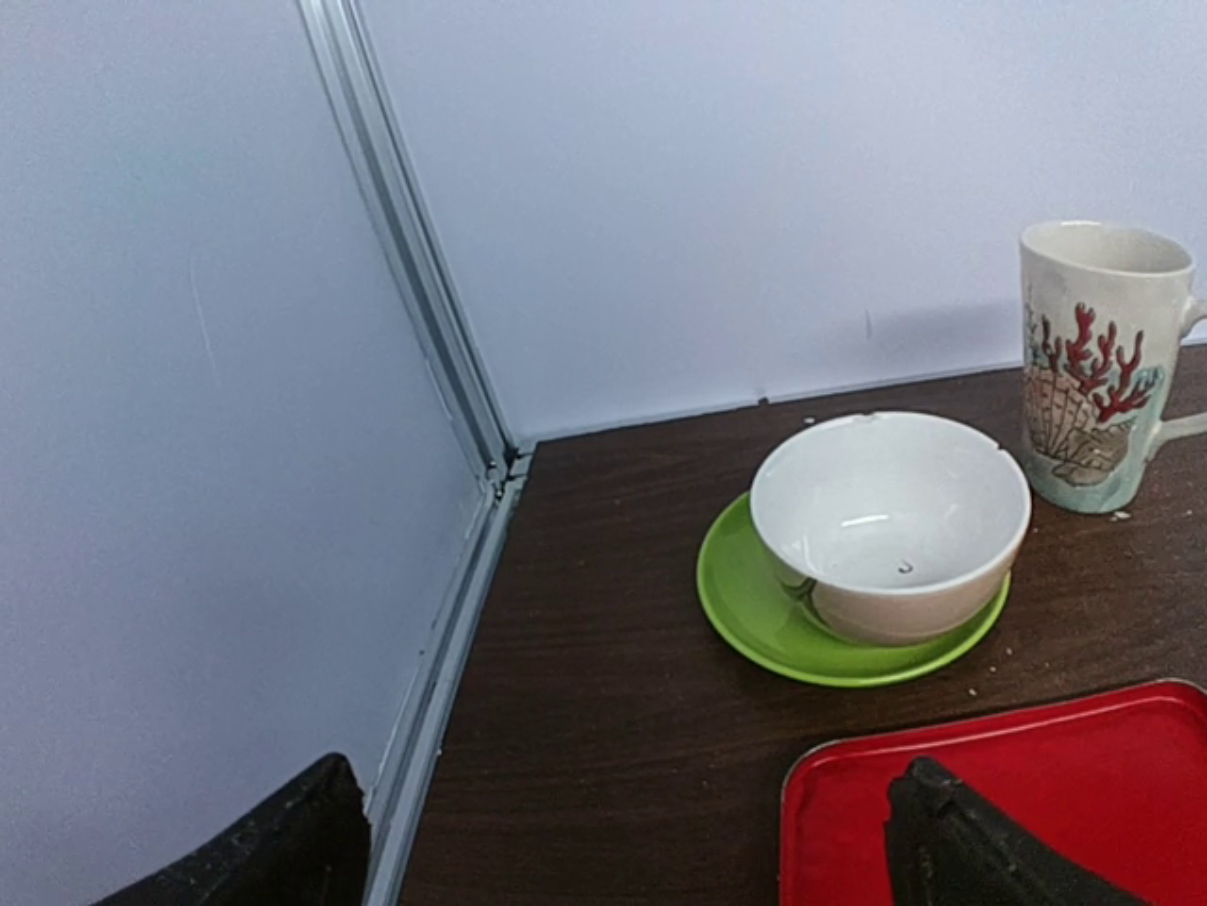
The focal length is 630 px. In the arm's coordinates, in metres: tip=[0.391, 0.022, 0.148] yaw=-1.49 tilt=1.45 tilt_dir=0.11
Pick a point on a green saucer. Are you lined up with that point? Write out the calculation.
Green saucer: at (751, 612)
Spot straight below the gripper: below the image
Gap right in the image ≈ 0.031 m
Gap up in the image ≈ 0.156 m
Image right, in the arm's axes = (cos(yaw), sin(yaw)) = (cos(-1.49), sin(-1.49)) = (0.081, -0.997)
Image up, in the arm's axes = (-sin(yaw), cos(yaw)) = (0.997, 0.081)
Move = gap right × image right + gap up × image up = 0.031 × (0.081, -0.997) + 0.156 × (0.997, 0.081) = (0.158, -0.018) m
Goal = tip + move = (0.391, 0.022) + (0.158, -0.018) = (0.549, 0.004) m
Distance to move = √(0.158² + (-0.018)²) = 0.159 m
Lined up (within 0.02 m)? 0.159 ≥ 0.02, so no
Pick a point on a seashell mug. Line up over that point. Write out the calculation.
Seashell mug: at (1113, 310)
Spot straight below the gripper: below the image
Gap right in the image ≈ 0.216 m
Gap up in the image ≈ 0.169 m
Image right, in the arm's axes = (cos(yaw), sin(yaw)) = (cos(-1.49), sin(-1.49)) = (0.081, -0.997)
Image up, in the arm's axes = (-sin(yaw), cos(yaw)) = (0.997, 0.081)
Move = gap right × image right + gap up × image up = 0.216 × (0.081, -0.997) + 0.169 × (0.997, 0.081) = (0.186, -0.202) m
Goal = tip + move = (0.391, 0.022) + (0.186, -0.202) = (0.577, -0.180) m
Distance to move = √(0.186² + (-0.202)²) = 0.275 m
Lined up already (within 0.02 m)? 0.275 ≥ 0.02, so no
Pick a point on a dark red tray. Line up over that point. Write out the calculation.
Dark red tray: at (1100, 774)
Spot straight below the gripper: below the image
Gap right in the image ≈ 0.154 m
Gap up in the image ≈ 0.038 m
Image right, in the arm's axes = (cos(yaw), sin(yaw)) = (cos(-1.49), sin(-1.49)) = (0.081, -0.997)
Image up, in the arm's axes = (-sin(yaw), cos(yaw)) = (0.997, 0.081)
Move = gap right × image right + gap up × image up = 0.154 × (0.081, -0.997) + 0.038 × (0.997, 0.081) = (0.050, -0.150) m
Goal = tip + move = (0.391, 0.022) + (0.050, -0.150) = (0.441, -0.128) m
Distance to move = √(0.050² + (-0.150)²) = 0.158 m
Lined up already (within 0.02 m)? 0.158 ≥ 0.02, so no
